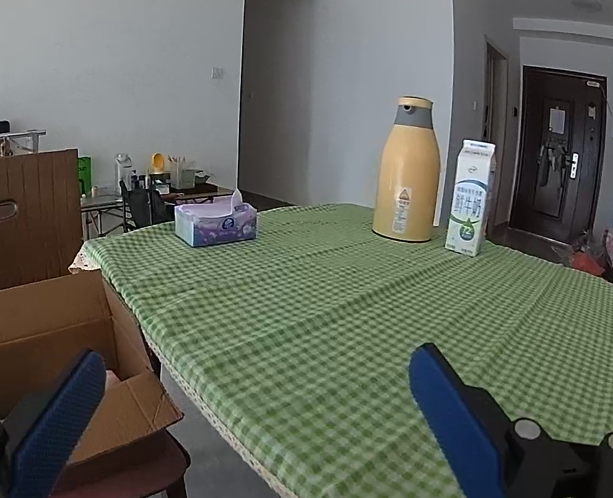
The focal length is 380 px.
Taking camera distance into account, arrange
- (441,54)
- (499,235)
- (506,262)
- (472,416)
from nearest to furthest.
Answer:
(472,416), (506,262), (441,54), (499,235)

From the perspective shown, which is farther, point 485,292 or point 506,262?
point 506,262

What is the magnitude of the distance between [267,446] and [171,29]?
294.0 cm

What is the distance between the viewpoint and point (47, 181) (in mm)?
666

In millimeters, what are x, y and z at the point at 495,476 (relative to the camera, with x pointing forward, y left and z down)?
(68, -45, 51)

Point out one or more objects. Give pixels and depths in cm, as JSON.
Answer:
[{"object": "open cardboard box", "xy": [25, 352], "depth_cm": 45.1}, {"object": "chair seat", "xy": [110, 477], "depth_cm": 43.8}, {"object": "milk carton", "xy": [469, 208], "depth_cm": 74.4}, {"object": "tissue box", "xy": [215, 225], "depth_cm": 68.2}, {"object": "yellow thermos", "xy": [405, 171], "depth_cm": 79.1}]

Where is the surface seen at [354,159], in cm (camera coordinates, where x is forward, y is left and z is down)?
(358.7, -47.2, -85.4)

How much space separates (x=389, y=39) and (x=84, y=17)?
8.276 ft

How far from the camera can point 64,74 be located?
1.944 meters

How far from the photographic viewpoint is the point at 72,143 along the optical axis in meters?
2.137

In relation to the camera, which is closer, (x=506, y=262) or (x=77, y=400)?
(x=77, y=400)

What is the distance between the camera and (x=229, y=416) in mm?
301

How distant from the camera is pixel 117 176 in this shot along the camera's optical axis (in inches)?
85.14

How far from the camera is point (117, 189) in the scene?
2400 mm

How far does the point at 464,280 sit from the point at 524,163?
475.3 cm

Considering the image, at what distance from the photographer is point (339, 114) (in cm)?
359.4

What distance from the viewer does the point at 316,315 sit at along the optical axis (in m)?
0.465

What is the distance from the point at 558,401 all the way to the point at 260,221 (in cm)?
72.3
